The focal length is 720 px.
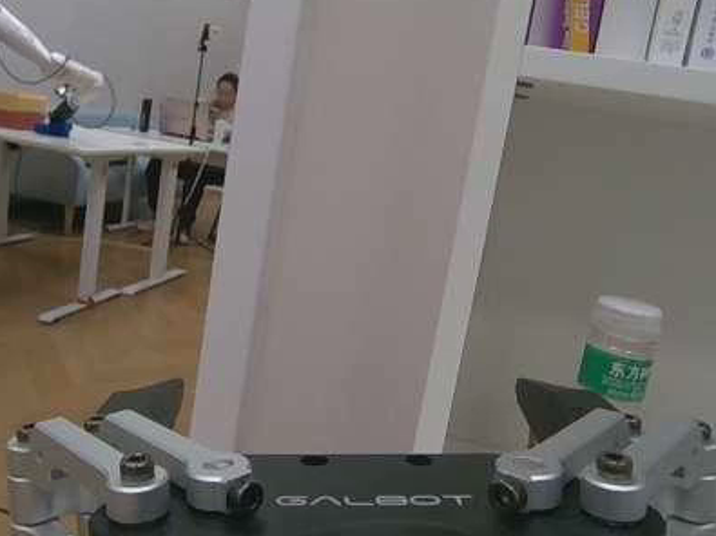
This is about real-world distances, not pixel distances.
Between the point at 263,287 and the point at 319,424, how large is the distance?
0.508ft

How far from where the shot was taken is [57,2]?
4581 mm

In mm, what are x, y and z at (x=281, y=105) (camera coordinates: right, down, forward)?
(-74, -158, 680)

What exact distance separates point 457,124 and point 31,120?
282.2 cm

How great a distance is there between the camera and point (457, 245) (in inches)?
16.93

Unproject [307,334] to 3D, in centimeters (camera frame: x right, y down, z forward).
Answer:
(-5.3, 6.7, 73.0)

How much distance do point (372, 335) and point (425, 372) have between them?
62mm

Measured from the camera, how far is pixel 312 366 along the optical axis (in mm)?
736

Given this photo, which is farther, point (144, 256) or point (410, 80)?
point (144, 256)

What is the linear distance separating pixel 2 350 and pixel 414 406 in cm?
225.0

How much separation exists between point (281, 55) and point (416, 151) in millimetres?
158

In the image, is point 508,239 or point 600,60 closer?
point 600,60

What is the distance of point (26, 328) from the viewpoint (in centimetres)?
275.1

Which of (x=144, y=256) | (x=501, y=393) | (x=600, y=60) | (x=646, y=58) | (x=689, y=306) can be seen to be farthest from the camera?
(x=144, y=256)

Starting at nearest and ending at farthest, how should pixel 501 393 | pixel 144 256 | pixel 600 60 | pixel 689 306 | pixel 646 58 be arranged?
pixel 600 60 → pixel 646 58 → pixel 689 306 → pixel 501 393 → pixel 144 256

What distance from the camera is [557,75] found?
0.406m

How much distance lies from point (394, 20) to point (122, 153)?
100.49 inches

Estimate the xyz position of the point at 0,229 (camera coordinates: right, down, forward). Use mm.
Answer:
(-1968, -214, 3791)

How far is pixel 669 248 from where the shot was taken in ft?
2.086

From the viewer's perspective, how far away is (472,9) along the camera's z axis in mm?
639

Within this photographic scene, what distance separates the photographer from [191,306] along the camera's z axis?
342.3 centimetres

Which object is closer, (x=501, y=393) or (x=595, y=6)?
(x=595, y=6)

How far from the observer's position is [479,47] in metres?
0.645
